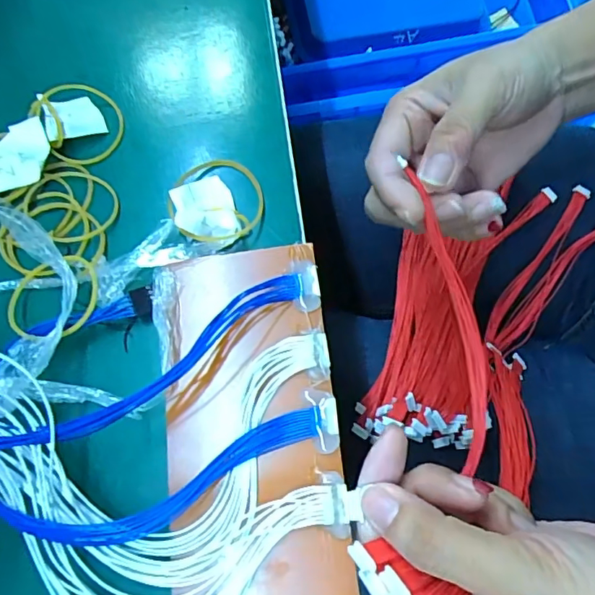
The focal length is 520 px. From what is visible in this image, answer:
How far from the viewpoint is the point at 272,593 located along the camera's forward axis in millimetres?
200

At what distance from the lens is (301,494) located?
8.13 inches

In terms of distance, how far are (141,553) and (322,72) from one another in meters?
0.63

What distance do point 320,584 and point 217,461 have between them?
0.207 ft

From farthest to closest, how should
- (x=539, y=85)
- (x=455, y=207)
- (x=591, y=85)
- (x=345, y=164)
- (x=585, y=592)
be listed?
(x=345, y=164), (x=591, y=85), (x=539, y=85), (x=455, y=207), (x=585, y=592)

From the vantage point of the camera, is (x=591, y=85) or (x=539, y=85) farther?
(x=591, y=85)

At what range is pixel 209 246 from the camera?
246 millimetres

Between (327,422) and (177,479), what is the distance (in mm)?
66

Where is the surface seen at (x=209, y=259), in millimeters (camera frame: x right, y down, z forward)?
(-42, -18, 244)

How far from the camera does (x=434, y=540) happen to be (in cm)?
17.8

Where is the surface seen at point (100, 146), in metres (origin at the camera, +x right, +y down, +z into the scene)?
(-0.106, -0.082, 0.278)

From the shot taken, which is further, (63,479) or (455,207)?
(455,207)

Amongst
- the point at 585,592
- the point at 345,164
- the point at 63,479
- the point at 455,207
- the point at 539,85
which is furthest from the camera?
the point at 345,164

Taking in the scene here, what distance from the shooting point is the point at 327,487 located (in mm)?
206

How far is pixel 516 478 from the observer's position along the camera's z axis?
0.27 meters

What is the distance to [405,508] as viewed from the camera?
191 mm

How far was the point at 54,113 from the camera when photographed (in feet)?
0.88

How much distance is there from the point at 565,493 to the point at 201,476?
227mm

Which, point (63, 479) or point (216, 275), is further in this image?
point (216, 275)

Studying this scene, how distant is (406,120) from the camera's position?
0.27m

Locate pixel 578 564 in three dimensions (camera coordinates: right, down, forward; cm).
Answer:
(9.4, 8.9, 17.2)

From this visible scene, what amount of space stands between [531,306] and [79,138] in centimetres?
32.0

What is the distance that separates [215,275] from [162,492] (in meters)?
0.10
